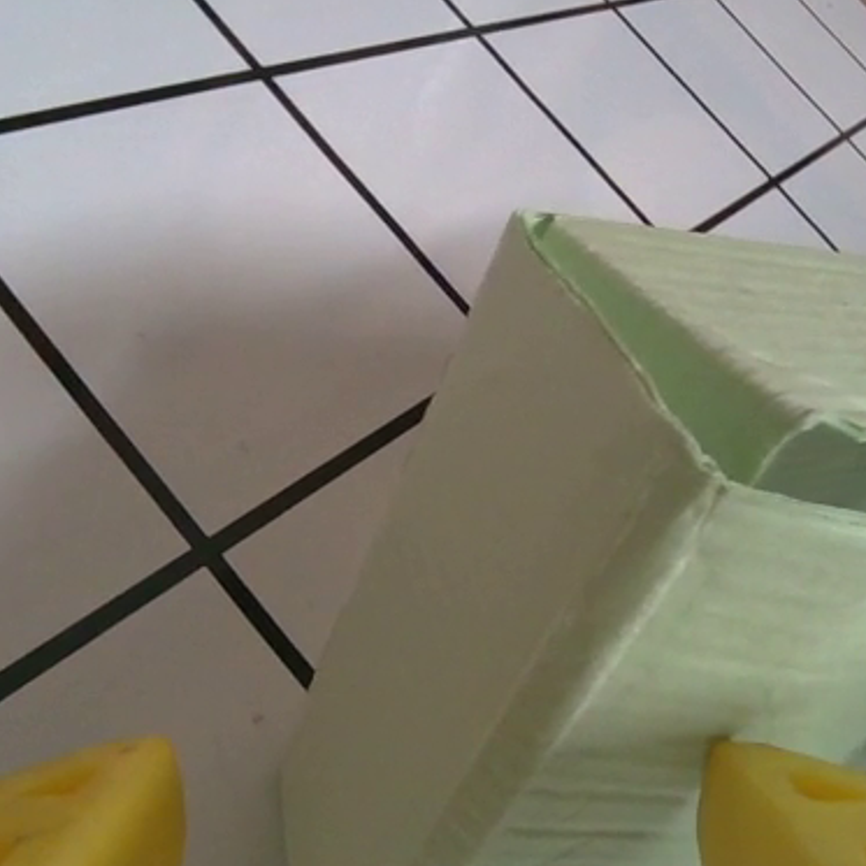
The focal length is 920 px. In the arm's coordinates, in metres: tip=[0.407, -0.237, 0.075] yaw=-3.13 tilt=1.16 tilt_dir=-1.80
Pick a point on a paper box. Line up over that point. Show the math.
Paper box: at (618, 588)
Where the gripper would land: (441, 785)
Error right in the picture ≈ -0.001 m
Error up in the picture ≈ 0.008 m
Picture right, in the arm's axes = (cos(yaw), sin(yaw)) = (cos(-3.13), sin(-3.13)) = (-1.000, -0.012)
Picture up, in the arm's axes = (-sin(yaw), cos(yaw)) = (0.012, -1.000)
Move = error right × picture right + error up × picture up = -0.001 × (-1.000, -0.012) + 0.008 × (0.012, -1.000) = (0.001, -0.008) m
Target = tip + move = (0.407, -0.237) + (0.001, -0.008) = (0.408, -0.245) m
Length of the move = √(0.001² + (-0.008)²) = 0.008 m
Lined up before moving (within 0.02 m)? 0.008 < 0.02, so yes
